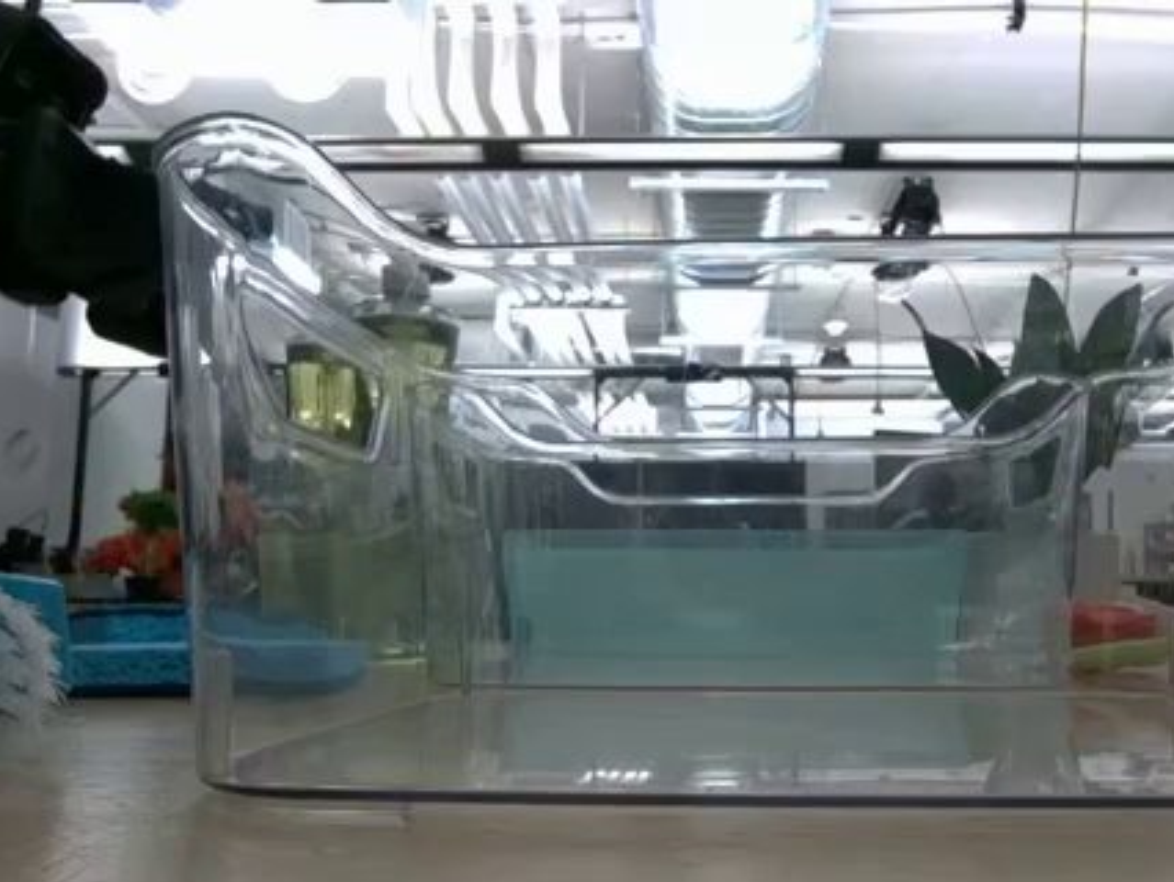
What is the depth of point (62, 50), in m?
0.370
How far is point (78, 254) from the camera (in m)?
0.336
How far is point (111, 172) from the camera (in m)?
0.344
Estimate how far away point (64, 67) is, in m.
0.374
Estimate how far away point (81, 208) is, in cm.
34.7
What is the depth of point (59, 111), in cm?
37.9
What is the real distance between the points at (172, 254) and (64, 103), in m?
0.097
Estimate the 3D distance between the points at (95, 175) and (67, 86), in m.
0.070
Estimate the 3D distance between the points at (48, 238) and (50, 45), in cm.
9.4
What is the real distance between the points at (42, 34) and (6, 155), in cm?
6.9
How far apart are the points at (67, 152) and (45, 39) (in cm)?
6.2
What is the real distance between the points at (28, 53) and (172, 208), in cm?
9.0
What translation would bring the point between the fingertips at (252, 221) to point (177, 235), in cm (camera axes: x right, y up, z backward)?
-2.3, -0.9, 1.2
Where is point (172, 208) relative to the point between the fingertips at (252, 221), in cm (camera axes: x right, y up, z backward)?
-2.6, 0.2, 1.1
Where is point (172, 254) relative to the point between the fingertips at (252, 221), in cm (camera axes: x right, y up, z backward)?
-2.9, -1.5, 0.5
